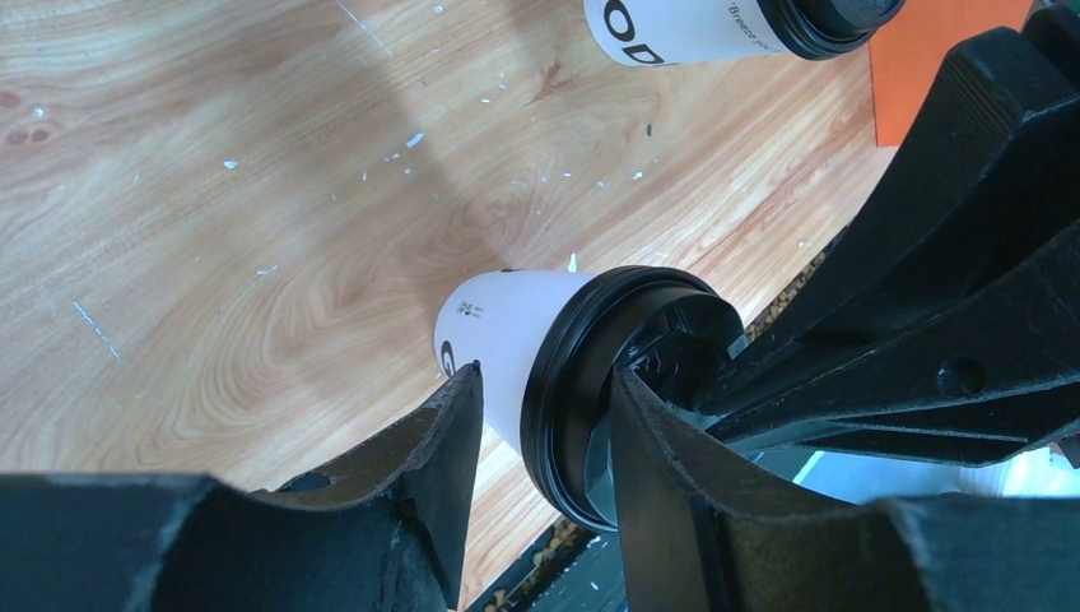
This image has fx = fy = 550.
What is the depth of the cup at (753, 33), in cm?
23.9
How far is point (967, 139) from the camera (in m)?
0.101
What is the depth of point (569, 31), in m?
0.262
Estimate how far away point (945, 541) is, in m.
0.032
